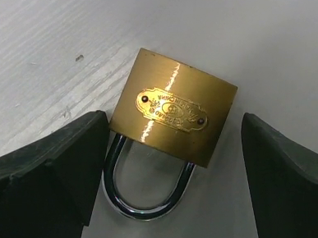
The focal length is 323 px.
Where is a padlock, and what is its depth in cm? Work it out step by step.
Position in the image: (174, 106)
Opposite edges: (110, 121), (209, 161)
Apparent span = sqrt((209 - 110)**2 + (161 - 121)**2) = 107 px
Real span ~ 4.6 cm
Distance = focal length * real span / apparent span = 323 * 4.6 / 107 = 13.9 cm
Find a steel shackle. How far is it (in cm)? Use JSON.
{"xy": [139, 187], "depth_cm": 15.2}
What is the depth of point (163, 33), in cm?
15.8
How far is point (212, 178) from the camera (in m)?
0.15
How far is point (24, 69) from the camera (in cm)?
15.2
